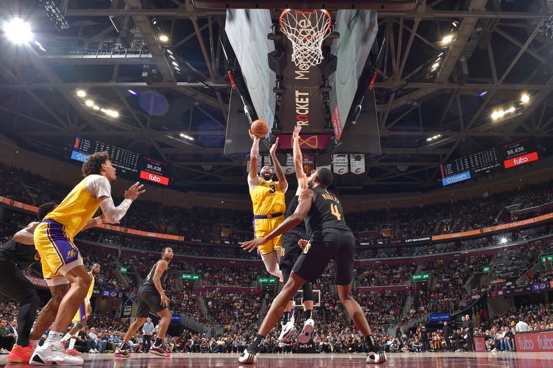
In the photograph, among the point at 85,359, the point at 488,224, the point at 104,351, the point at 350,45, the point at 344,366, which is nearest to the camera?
the point at 344,366

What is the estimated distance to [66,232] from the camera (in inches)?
166

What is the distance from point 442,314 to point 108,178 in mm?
28036

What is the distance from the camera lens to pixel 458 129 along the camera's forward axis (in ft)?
84.5

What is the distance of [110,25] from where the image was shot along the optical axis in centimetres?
1894

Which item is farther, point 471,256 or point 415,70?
point 471,256

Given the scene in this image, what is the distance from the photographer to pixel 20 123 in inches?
1043

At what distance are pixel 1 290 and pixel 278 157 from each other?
11.7m

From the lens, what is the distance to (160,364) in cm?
438

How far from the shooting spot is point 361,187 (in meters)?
31.3

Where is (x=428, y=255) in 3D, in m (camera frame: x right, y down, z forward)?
(13.61, 6.45, 35.16)

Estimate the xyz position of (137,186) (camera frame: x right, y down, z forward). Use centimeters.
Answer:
(-165, 3, 468)

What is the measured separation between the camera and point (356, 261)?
121 feet

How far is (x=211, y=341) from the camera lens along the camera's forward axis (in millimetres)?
21266

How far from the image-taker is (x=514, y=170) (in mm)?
33562

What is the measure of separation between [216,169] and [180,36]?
1472 centimetres

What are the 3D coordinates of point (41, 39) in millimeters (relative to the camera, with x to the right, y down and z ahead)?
(-10340, -6365, 17266)

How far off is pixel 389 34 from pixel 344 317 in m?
20.1

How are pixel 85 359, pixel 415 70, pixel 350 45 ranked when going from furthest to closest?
pixel 415 70 → pixel 350 45 → pixel 85 359

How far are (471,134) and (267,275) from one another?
2010 cm

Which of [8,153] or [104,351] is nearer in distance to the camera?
[104,351]

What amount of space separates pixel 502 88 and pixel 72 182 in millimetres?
30923

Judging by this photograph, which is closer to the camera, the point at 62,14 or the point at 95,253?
the point at 62,14
